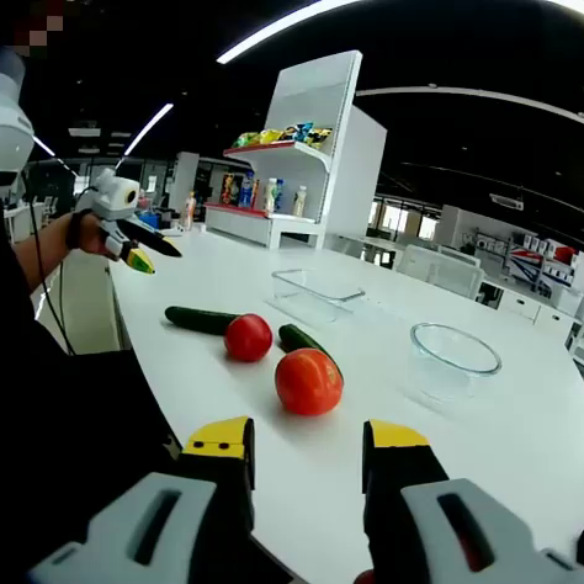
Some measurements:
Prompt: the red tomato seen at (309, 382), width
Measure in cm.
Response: Around 7.3 cm.

